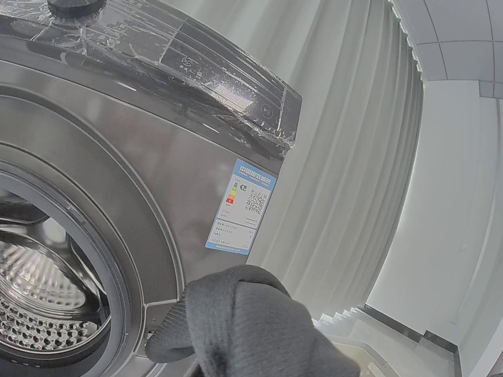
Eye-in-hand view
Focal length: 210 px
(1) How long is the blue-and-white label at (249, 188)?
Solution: 11.0 centimetres.
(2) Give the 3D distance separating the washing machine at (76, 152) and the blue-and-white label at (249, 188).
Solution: 18.9 centimetres.
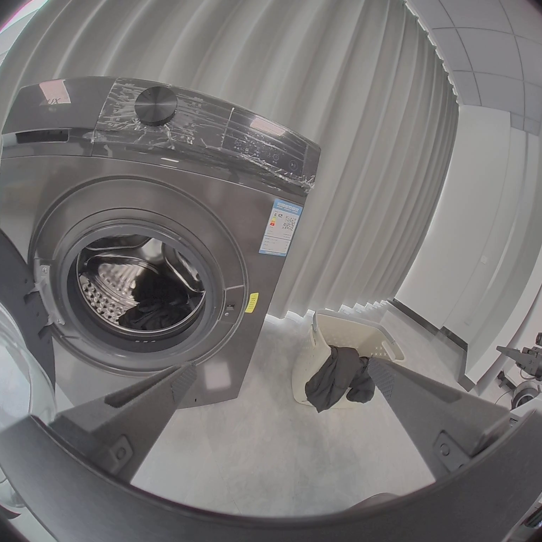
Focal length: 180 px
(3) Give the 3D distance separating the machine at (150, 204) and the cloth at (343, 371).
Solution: 63.0 centimetres.
